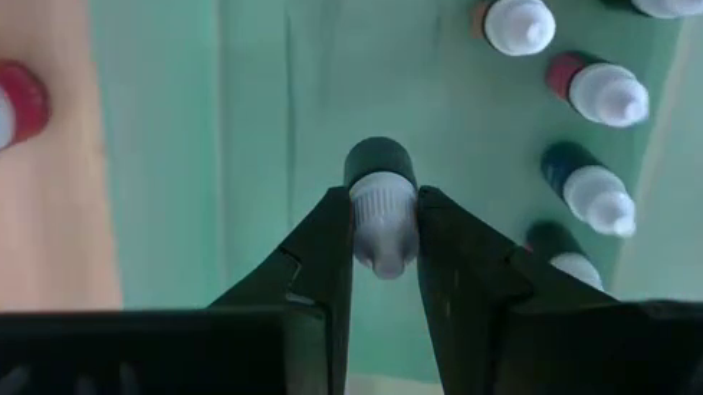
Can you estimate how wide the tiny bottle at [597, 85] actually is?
Approximately 0.7 inches.
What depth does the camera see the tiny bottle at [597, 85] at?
5.3 inches or so.
